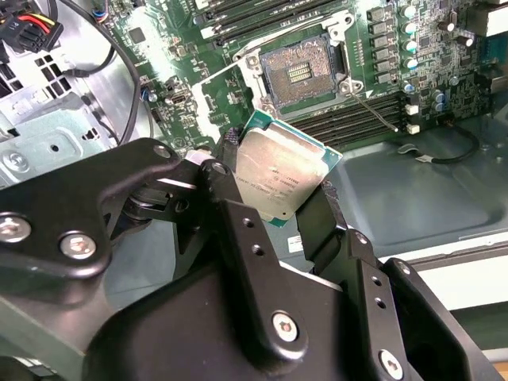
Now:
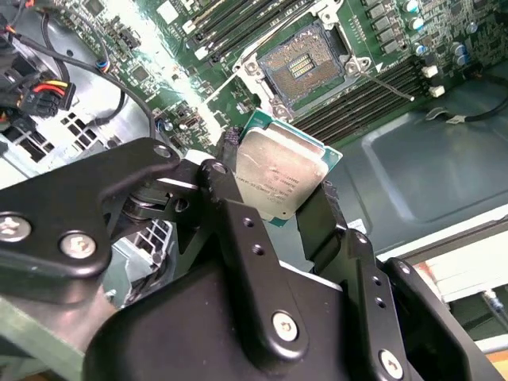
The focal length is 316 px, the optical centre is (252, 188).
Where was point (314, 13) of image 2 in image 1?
[324, 27]
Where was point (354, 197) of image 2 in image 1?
hidden
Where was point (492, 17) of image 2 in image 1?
[472, 76]
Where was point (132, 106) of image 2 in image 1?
[118, 67]
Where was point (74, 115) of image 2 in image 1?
[50, 58]
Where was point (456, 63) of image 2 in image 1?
[433, 109]
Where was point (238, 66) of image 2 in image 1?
[239, 56]
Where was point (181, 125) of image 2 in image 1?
[166, 100]
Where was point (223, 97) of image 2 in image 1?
[216, 82]
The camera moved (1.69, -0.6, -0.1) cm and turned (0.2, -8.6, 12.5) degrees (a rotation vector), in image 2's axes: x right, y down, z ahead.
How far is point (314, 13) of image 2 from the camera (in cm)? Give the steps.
Match in image 1: (324, 27)
Lens distortion: small
With the camera's turn undone = (324, 27) rotated by (-0.2, 8.6, -12.5) degrees = (337, 5)
Disparity in x = 337 − 314 = 23 px
Pixels from centre = 337 − 252 = 85 px
Depth = (focal length × move right − pixels from centre × move ahead) / disparity = (316 × 1.69 − 85 × (-0.1)) / 23 = (534.04 − (-8.5)) / 23 = 542.54 / 23 = 23.6 cm
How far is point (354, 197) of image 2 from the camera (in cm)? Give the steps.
Match in image 1: hidden, so can't triangulate
Estimated depth ≈ 25.6 cm
